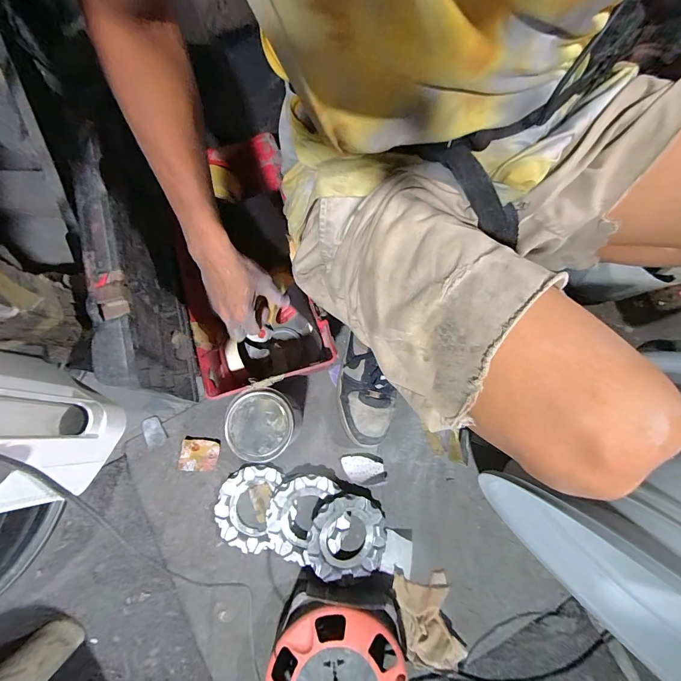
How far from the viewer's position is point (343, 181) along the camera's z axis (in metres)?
0.30

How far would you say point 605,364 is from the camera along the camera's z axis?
0.21 metres

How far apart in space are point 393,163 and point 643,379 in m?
0.25

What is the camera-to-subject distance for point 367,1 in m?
0.18

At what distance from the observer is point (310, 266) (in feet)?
1.24

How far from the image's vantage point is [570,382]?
0.682 feet

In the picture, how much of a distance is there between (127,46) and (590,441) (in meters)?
0.46

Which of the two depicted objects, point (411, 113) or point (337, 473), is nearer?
point (411, 113)

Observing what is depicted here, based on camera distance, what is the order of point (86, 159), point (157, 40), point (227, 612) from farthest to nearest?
1. point (227, 612)
2. point (86, 159)
3. point (157, 40)

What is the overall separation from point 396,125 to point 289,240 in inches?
14.07

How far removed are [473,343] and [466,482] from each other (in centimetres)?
45.7

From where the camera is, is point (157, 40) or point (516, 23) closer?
point (516, 23)

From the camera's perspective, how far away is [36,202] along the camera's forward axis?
65.5 centimetres

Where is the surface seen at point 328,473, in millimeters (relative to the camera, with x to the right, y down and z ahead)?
(-21, 237, 606)

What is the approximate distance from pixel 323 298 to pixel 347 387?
0.23 metres

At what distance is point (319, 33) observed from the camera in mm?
206

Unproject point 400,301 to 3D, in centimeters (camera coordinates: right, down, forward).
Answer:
(4.9, -3.2, 27.7)

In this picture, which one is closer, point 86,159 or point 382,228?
point 382,228

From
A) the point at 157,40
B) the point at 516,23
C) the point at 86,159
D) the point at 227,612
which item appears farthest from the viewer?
the point at 227,612

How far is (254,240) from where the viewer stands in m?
0.65

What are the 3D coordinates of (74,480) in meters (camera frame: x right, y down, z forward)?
(-0.238, 0.126, 0.304)

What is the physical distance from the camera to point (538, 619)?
0.56m

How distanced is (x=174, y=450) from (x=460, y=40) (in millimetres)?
665
